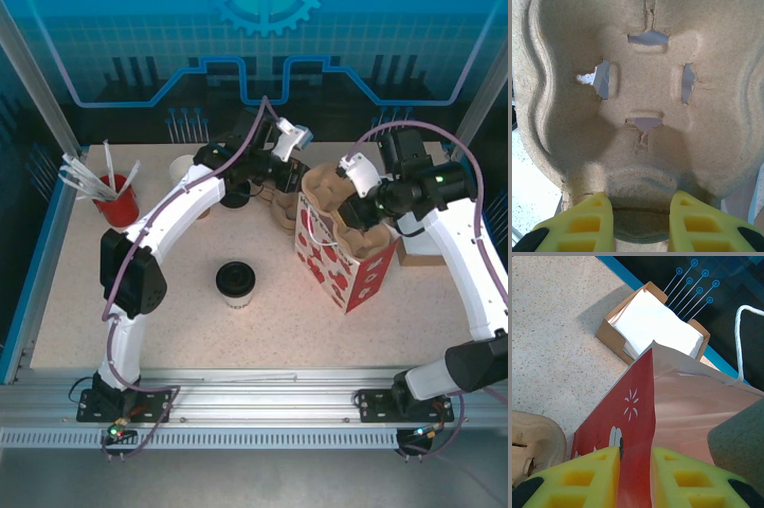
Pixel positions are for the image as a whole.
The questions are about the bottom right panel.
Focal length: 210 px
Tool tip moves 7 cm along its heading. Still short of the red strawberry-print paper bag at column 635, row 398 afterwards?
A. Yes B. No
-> B
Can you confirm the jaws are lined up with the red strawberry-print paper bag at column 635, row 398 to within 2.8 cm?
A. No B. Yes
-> B
